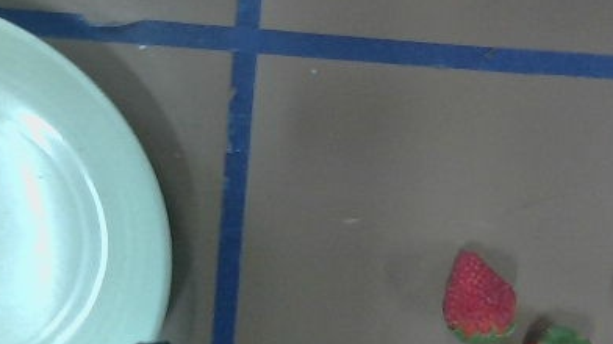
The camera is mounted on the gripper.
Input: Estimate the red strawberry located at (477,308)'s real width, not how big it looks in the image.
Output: Probably around 0.029 m.
